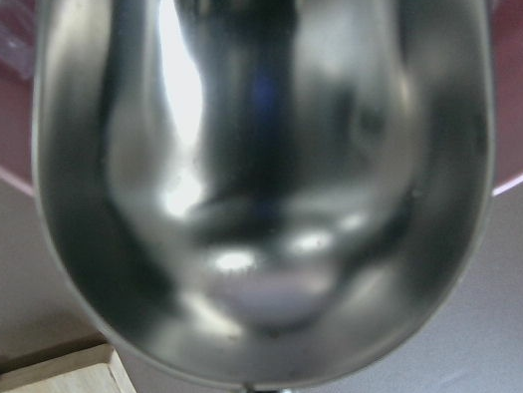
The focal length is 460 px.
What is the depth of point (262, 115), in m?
0.111
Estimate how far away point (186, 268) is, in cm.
10.6
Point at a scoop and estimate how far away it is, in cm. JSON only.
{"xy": [262, 170], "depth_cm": 11.1}
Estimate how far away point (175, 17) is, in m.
0.109
